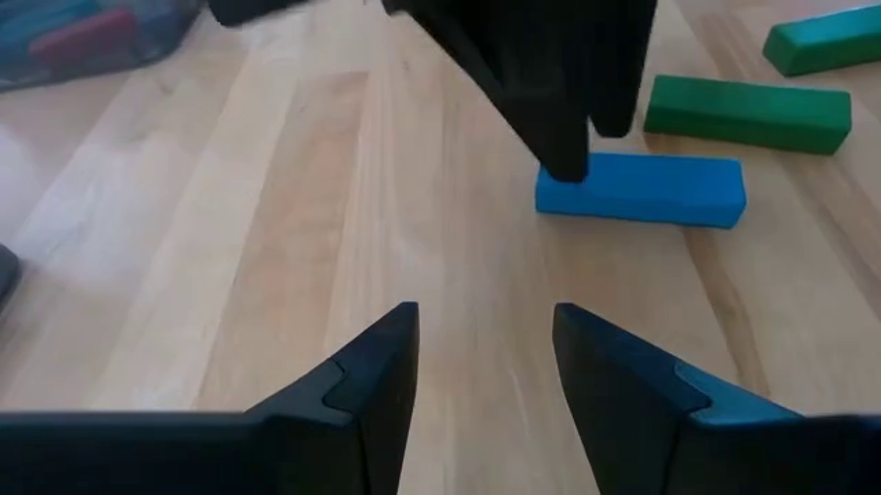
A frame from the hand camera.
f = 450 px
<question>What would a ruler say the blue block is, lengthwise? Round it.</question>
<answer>8 centimeters.</answer>
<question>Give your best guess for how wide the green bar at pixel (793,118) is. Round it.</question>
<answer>3 centimeters.</answer>
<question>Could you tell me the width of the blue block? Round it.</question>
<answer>3 centimeters.</answer>
